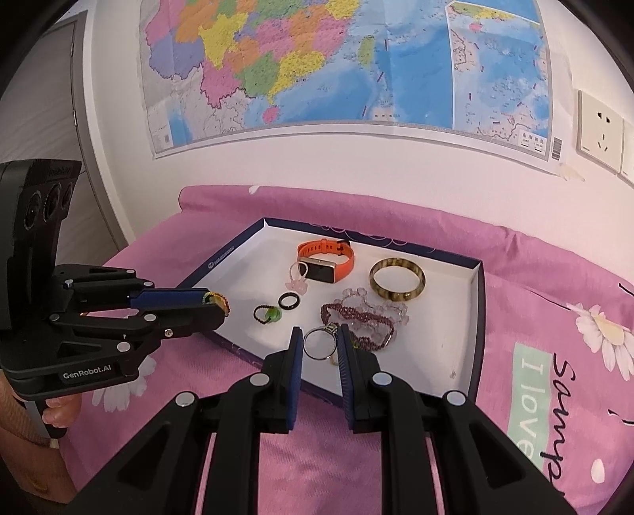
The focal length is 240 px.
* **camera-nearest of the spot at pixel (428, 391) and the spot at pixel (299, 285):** the spot at pixel (428, 391)
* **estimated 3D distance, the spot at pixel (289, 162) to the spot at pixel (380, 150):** 6.2 inches
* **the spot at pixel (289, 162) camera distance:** 14.7 inches
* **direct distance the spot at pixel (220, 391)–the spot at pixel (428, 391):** 6.7 inches
